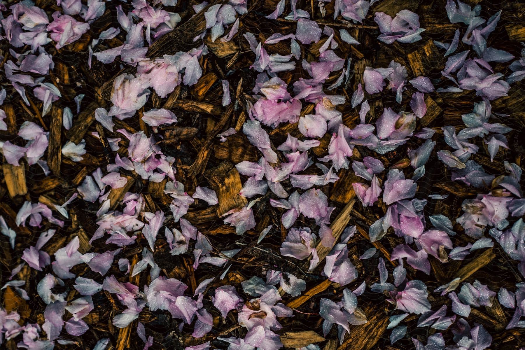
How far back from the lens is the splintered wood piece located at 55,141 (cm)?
45.8
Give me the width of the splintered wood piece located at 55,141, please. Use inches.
0.5
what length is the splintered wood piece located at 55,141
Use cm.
7.3
